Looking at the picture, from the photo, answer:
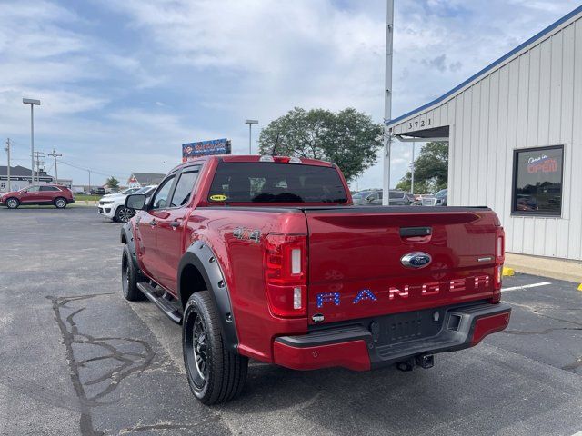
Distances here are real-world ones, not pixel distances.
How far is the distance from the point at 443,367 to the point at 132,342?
3030 mm

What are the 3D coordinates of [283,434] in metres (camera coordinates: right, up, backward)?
(-0.05, -1.39, -3.04)

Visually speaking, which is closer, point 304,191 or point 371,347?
point 371,347

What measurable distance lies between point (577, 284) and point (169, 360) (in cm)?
668

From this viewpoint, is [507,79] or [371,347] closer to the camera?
[371,347]

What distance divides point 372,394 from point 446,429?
66cm

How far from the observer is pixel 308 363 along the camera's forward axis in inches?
106

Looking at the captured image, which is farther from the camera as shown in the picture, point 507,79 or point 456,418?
point 507,79

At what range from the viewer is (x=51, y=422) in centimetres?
318

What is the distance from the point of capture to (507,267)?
8898 millimetres

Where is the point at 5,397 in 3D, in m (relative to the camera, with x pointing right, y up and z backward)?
(-2.13, -1.34, -3.56)

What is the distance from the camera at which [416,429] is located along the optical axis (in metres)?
3.13

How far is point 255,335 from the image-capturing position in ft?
9.56

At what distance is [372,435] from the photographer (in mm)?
3031

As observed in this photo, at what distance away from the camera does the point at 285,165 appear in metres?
4.80

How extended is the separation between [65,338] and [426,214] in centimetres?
394

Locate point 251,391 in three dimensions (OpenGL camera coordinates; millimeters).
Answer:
(-306, -1347, -3682)

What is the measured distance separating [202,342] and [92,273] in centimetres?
589

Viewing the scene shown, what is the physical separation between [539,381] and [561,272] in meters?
4.94

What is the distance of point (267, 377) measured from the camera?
3.98 m

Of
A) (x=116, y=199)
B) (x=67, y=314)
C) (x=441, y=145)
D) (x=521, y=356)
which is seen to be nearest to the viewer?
(x=521, y=356)

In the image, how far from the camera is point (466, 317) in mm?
3281

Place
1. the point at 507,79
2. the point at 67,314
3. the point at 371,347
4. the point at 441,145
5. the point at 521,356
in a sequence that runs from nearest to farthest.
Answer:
the point at 371,347, the point at 521,356, the point at 67,314, the point at 507,79, the point at 441,145
